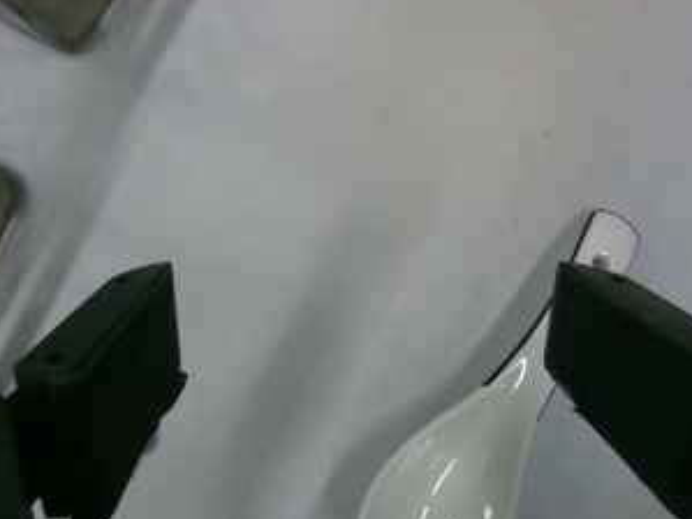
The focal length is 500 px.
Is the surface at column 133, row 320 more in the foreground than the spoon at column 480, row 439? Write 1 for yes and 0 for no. 1
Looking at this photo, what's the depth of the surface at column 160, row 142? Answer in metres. 0.17 metres
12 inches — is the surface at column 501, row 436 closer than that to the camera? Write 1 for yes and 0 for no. 1
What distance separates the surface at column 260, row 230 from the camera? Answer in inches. 6 inches
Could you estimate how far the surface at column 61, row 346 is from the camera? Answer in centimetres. 7 centimetres
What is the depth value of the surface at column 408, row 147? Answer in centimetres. 17 centimetres
